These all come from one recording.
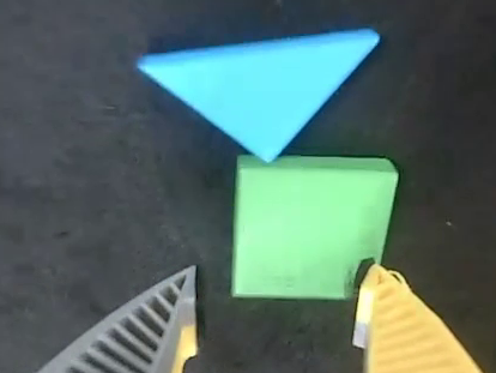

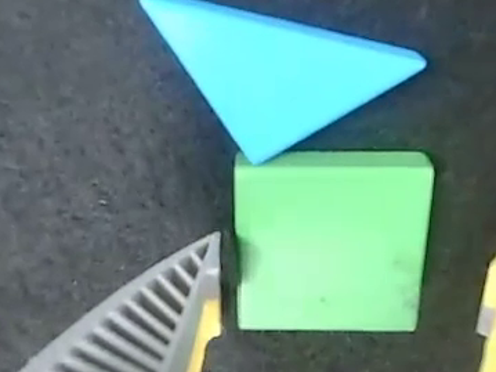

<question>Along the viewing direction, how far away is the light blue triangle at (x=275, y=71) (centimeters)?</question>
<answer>9.9</answer>
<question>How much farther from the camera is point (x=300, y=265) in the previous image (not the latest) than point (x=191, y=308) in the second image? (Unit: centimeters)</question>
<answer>3.1</answer>
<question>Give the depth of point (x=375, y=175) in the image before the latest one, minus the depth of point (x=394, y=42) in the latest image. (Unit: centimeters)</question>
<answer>2.4</answer>
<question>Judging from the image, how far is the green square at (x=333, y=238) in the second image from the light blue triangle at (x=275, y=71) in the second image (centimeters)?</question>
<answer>3.3</answer>
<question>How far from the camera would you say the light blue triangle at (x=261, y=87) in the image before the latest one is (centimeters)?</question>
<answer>11.1</answer>
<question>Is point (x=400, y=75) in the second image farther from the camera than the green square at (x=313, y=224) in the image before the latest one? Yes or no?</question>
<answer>no</answer>
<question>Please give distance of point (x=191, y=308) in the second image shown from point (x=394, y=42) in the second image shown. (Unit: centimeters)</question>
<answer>5.3</answer>
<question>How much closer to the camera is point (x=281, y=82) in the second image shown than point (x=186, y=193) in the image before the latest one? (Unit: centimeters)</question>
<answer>2.2</answer>
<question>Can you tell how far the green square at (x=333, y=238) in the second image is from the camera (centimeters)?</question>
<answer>11.3</answer>
